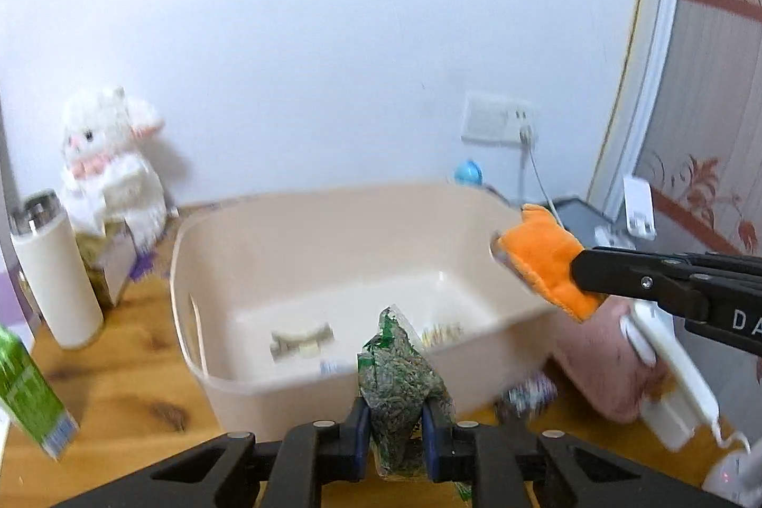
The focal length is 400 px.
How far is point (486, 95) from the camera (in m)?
0.623
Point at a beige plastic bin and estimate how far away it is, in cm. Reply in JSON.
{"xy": [291, 263], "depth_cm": 37.1}
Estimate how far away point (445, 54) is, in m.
0.547
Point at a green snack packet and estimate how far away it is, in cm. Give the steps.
Position in the image: (397, 380)
Edge pixels: (366, 400), (443, 384)
Span in pixels = √((443 - 366)² + (400 - 384)²) = 79 px
Physical span ≈ 2.7 cm
Distance from the camera = focal length × physical span / span in pixels = 400 × 2.7 / 79 = 13.7 cm
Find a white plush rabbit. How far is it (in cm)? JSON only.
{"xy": [110, 182], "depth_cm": 36.0}
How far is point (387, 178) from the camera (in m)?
0.669
